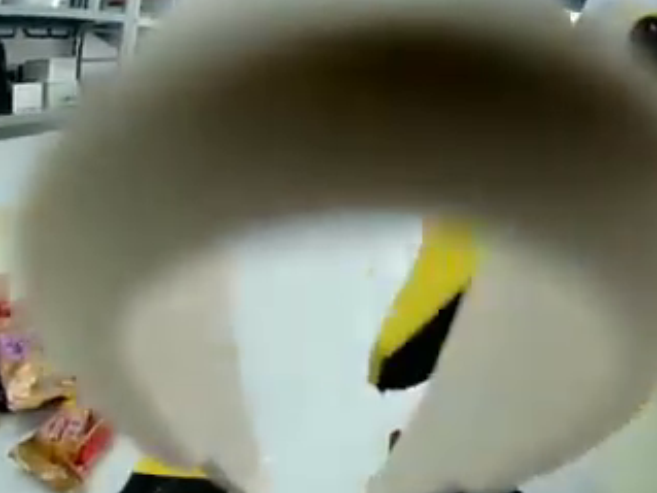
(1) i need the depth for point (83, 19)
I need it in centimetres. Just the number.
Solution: 192.0
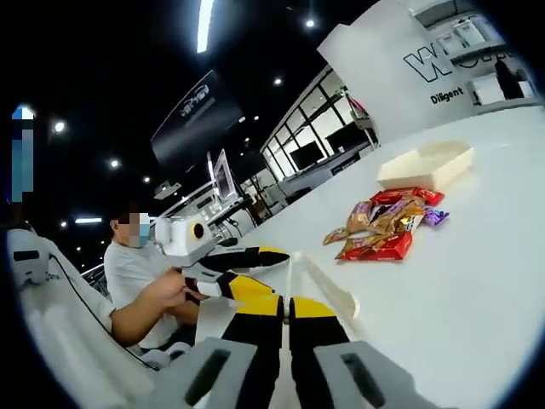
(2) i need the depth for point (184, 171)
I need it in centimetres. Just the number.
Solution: 83.8
